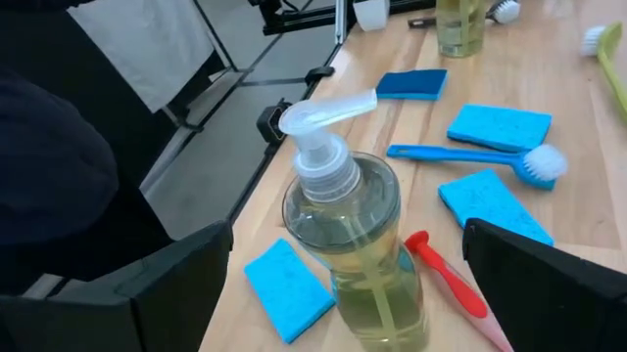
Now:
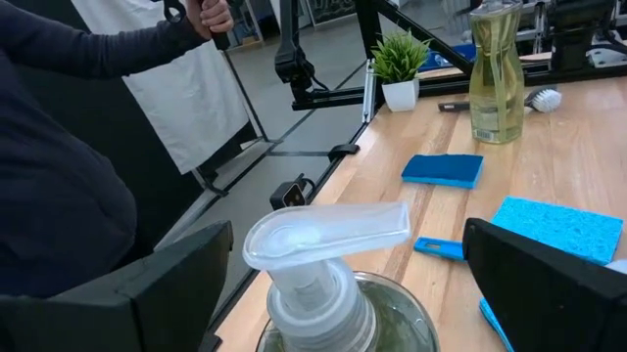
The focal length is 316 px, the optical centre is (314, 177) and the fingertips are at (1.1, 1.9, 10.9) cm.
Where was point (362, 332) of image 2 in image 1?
[352, 176]
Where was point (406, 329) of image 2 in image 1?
[380, 184]
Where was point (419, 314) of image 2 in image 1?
[391, 179]
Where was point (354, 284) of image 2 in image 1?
[346, 149]
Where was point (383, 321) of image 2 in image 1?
[365, 177]
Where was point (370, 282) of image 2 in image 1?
[357, 157]
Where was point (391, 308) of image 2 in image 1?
[370, 170]
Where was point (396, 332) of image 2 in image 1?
[374, 183]
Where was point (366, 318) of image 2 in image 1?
[354, 169]
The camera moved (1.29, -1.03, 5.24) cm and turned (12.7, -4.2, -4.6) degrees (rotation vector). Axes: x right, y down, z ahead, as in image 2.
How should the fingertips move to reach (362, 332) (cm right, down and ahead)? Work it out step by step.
Same point in image 1: (352, 176)
Lens distortion: small
Corrected for the turn = (352, 176) rotated by (-12.7, 4.2, 4.6) degrees = (374, 252)
Disparity in y = 252 - 332 = -80 px
Pixels from centre = 252 - 177 = 75 px
Depth = (focal length · move down - pixels from centre · move ahead) / disparity = (316 · (-1.03) - 75 · 5.24) / (-80) = (-325.48 - 393) / (-80) = -718.48 / (-80) = 9.0 cm
Right of the camera = (x - centre x) · depth / focal length = (362 - 314) · 9.0 / 316 = 1.4 cm
Down from the camera = (y - centre y) · depth / focal length = (332 - 177) · 9.0 / 316 = 4.4 cm
From the fingertips = (right, down, depth) - fingertips = (1.4, 4.4, 9.0) - (1.1, 1.9, 10.9) = (0.3, 2.5, -1.9) cm
Between the fingers? maybe
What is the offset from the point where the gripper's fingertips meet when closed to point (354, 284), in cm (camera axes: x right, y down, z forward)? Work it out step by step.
Same point in image 1: (346, 149)
Lens distortion: small
Corrected for the turn = (346, 149) rotated by (-12.7, 4.2, 4.6) degrees = (369, 223)
Disparity in y = 223 - 284 = -61 px
Pixels from centre = 223 - 177 = 46 px
Depth = (focal length · move down - pixels from centre · move ahead) / disparity = (316 · (-1.03) - 46 · 5.24) / (-61) = (-325.48 - 241.04) / (-61) = -566.52 / (-61) = 9.3 cm
Right of the camera = (x - centre x) · depth / focal length = (354 - 314) · 9.3 / 316 = 1.2 cm
Down from the camera = (y - centre y) · depth / focal length = (284 - 177) · 9.3 / 316 = 3.1 cm
From the fingertips = (right, down, depth) - fingertips = (1.2, 3.1, 9.3) - (1.1, 1.9, 10.9) = (0.1, 1.2, -1.6) cm
Between the fingers? yes
